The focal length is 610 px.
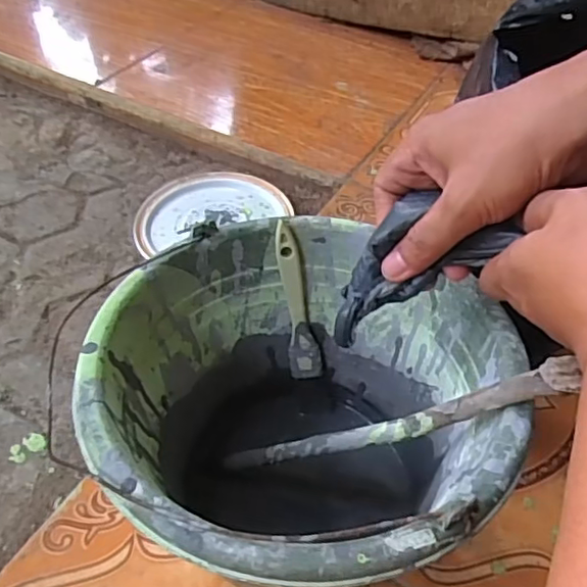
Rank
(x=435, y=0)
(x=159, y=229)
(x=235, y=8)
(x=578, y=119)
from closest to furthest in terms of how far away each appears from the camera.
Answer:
(x=578, y=119)
(x=159, y=229)
(x=435, y=0)
(x=235, y=8)

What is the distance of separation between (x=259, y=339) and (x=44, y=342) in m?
0.25

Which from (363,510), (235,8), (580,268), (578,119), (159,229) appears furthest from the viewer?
(235,8)

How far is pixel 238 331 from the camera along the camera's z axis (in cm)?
45.9

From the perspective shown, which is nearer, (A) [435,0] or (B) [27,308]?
(B) [27,308]

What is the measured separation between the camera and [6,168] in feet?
2.53

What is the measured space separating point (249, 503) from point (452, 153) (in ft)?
0.95

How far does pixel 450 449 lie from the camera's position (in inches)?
15.09

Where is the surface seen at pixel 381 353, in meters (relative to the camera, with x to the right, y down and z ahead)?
(0.066, 0.045, 0.458)

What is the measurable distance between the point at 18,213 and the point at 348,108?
0.45m

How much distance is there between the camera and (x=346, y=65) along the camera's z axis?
94.9cm

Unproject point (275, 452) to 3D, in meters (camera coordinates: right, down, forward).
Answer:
(-0.013, 0.110, 0.423)

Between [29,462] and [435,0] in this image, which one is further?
[435,0]

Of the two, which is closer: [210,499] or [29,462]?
[210,499]

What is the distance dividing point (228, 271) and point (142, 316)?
7.4cm

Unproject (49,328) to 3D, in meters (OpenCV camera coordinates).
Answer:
(-0.240, 0.034, 0.603)

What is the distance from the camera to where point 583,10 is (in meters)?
0.47

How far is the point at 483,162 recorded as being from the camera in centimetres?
28.0

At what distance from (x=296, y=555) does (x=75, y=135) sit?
0.72m

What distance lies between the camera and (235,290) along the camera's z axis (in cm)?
44.1

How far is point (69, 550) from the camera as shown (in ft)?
1.39

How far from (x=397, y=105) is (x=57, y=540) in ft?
2.30

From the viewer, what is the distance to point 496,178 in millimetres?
278
